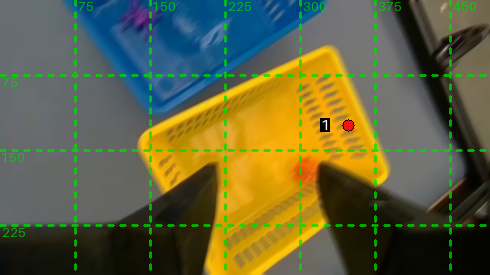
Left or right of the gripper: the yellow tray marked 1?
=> right
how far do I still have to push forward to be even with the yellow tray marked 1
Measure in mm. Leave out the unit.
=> 97
